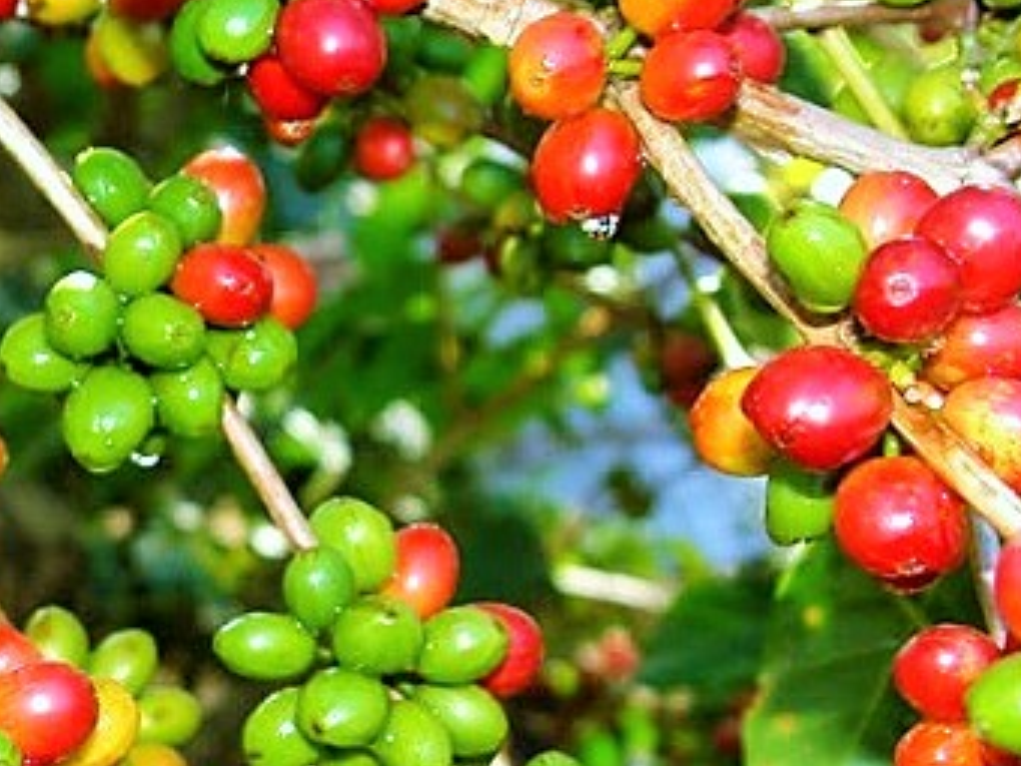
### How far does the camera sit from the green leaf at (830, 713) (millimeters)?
491

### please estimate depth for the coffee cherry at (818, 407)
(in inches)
13.3

